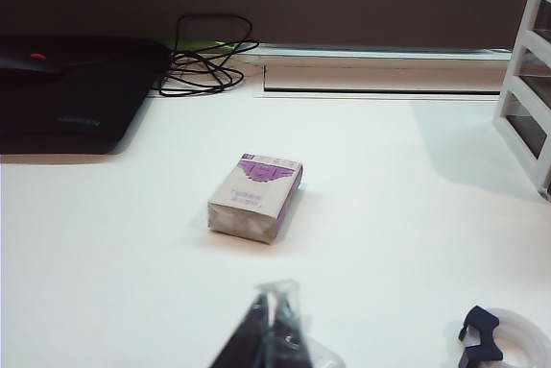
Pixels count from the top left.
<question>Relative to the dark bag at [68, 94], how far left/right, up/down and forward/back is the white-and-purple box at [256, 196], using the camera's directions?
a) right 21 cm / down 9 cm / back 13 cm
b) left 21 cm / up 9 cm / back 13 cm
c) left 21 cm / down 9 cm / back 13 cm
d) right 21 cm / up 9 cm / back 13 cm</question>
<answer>a</answer>
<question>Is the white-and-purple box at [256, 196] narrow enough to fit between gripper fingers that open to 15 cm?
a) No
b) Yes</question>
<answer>b</answer>
